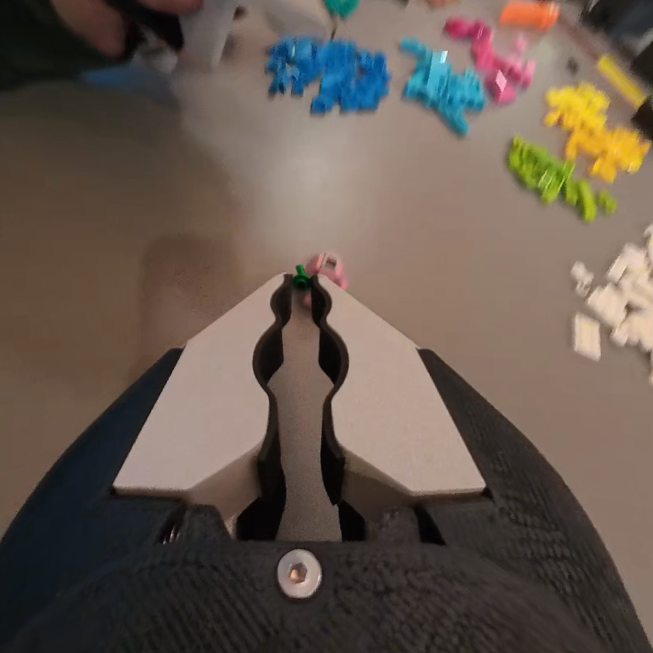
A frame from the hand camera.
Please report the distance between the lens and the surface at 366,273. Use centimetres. Roughly 21.7 cm
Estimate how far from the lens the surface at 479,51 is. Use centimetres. Roughly 34.8 cm
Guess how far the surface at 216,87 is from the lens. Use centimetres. Roughly 24.3 cm
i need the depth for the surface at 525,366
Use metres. Roughly 0.223 m
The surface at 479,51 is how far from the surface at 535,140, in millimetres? Roughly 106 mm
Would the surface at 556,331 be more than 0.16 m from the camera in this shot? Yes
